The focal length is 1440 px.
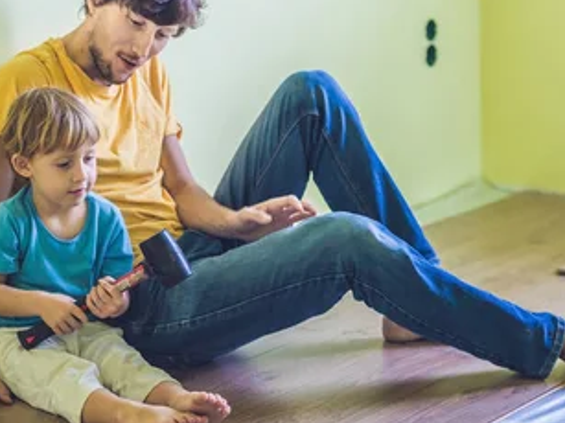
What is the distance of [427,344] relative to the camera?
127 inches

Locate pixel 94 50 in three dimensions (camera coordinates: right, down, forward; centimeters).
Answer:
(-40, -34, 304)

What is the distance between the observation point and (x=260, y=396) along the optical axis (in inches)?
116

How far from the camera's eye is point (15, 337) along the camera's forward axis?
290 cm

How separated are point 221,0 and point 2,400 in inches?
50.4

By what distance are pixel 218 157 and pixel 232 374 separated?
849 mm

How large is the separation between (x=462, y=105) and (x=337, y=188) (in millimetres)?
1499

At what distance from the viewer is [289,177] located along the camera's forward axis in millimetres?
3222

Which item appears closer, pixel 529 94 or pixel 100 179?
pixel 100 179

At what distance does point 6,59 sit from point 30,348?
2.31ft

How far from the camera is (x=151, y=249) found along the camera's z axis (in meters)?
2.81

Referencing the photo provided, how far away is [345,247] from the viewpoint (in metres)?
2.82

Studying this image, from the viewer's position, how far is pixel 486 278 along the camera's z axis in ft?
12.1

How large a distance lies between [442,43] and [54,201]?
198 centimetres

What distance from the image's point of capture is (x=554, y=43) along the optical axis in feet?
14.8

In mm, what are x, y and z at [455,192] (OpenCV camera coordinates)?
(552, -62, 4626)

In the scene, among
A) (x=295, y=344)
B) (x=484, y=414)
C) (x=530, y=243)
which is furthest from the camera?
(x=530, y=243)

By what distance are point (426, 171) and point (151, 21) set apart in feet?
5.70

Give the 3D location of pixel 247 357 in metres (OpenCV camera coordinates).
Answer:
(-0.08, 0.32, 3.20)

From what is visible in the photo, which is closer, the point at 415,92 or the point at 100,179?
the point at 100,179

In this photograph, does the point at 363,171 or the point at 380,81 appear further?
the point at 380,81

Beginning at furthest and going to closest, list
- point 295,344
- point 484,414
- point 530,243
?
point 530,243 → point 295,344 → point 484,414

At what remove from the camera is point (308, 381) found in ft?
9.94
